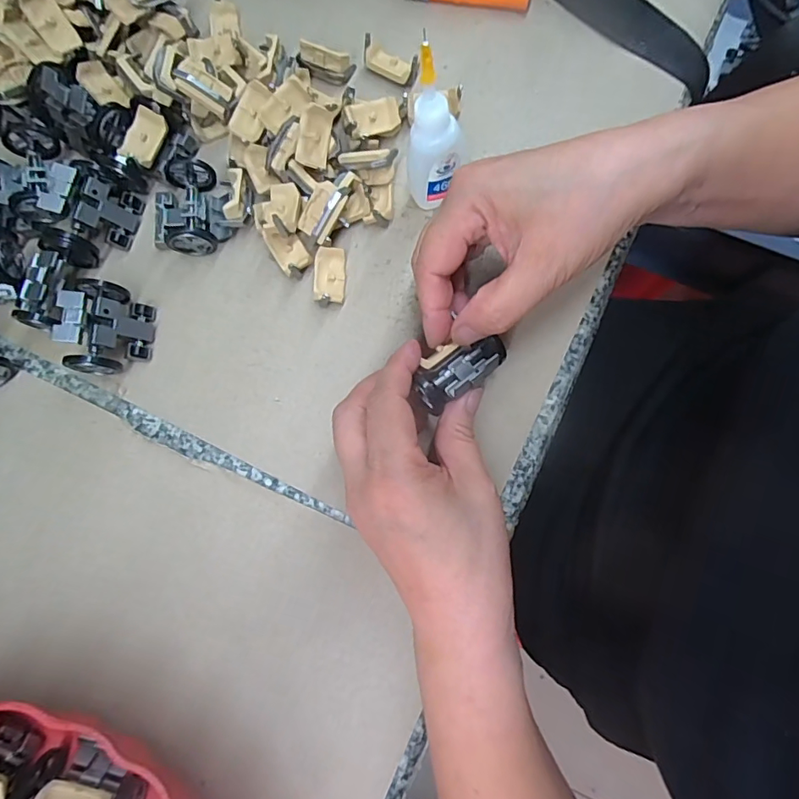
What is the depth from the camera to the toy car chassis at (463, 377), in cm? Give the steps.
Edges: (416, 397), (500, 337)
Real size parallel to the image plane ≈ 5.1 cm
Size in the image = √((500 - 416)² + (397 - 337)²) = 103 px
Focal length ≈ 500 px
Depth = focal length × real size / size in the image = 500 × 5.1 / 103 = 24.8 cm
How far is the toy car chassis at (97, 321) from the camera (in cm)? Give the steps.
Edges: (51, 327), (156, 326)
Real size parallel to the image plane ≈ 5.7 cm
Size in the image = √((156 - 51)² + (327 - 326)²) = 105 px
Depth = focal length × real size / size in the image = 500 × 5.7 / 105 = 27.1 cm
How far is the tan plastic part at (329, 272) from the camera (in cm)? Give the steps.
Edges: (330, 246), (328, 304)
Real size parallel to the image plane ≈ 3.3 cm
Size in the image = √((330 - 328)² + (304 - 246)²) = 58 px
Depth = focal length × real size / size in the image = 500 × 3.3 / 58 = 28.4 cm
